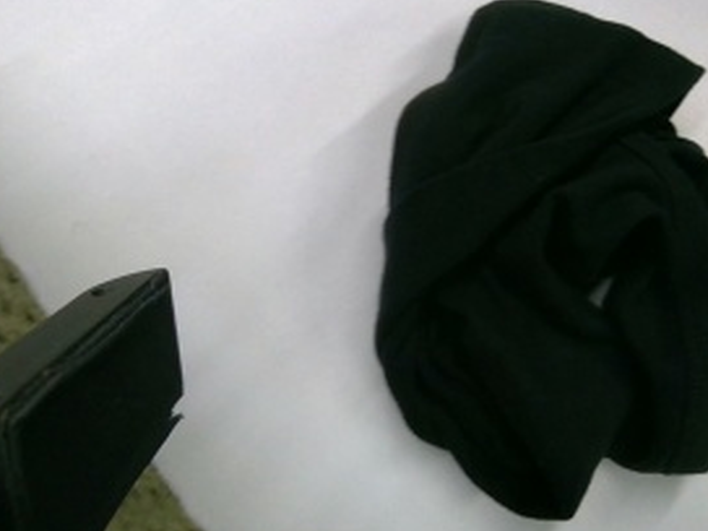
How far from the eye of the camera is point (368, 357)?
0.789 ft

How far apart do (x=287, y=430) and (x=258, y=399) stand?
0.057 feet

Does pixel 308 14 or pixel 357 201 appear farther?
pixel 308 14

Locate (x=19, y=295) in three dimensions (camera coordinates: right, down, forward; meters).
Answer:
(-0.135, 0.012, 0.237)

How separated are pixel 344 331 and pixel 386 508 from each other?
0.237 ft

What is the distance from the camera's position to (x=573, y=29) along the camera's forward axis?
0.224 meters

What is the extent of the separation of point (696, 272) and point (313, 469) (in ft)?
0.516

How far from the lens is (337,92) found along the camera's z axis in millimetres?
292

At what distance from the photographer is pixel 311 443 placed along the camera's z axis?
9.00 inches

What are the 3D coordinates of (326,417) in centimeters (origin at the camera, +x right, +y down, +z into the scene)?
(-1.1, 6.2, 23.2)

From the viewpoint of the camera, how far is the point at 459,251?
0.613 feet

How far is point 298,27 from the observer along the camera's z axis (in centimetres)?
30.8

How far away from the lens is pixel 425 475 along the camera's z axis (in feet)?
0.729

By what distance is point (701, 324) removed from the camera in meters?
0.179

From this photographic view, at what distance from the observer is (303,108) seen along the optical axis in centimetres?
28.9

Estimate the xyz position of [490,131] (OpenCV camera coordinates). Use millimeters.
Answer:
(50, -49, 203)

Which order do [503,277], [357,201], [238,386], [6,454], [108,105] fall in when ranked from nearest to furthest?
[6,454] → [503,277] → [238,386] → [357,201] → [108,105]

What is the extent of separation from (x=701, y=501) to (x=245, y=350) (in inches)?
7.58

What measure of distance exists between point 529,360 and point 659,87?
121mm

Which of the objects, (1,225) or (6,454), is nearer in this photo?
(6,454)

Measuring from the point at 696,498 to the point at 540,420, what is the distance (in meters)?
0.093

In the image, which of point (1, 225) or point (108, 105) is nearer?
point (1, 225)

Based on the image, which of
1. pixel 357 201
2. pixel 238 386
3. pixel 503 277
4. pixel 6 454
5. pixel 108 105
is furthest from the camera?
pixel 108 105
